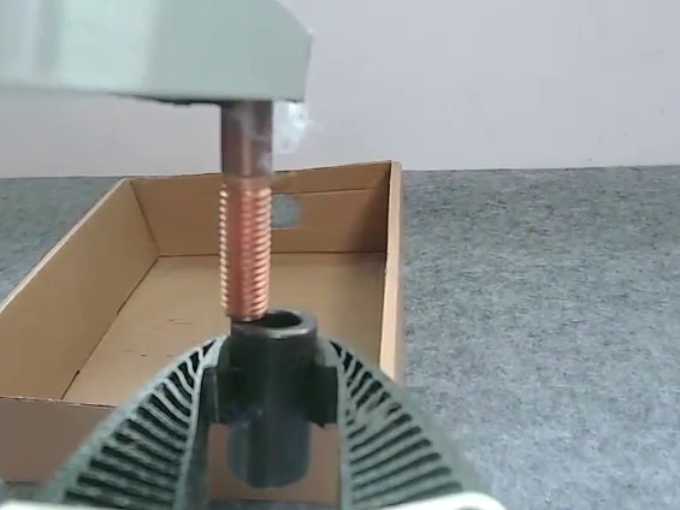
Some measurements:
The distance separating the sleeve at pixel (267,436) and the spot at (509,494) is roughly 15 cm.
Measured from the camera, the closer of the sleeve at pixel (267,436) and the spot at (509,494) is the sleeve at pixel (267,436).
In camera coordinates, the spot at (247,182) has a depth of 10 cm.
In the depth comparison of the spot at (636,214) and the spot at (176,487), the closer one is the spot at (176,487).
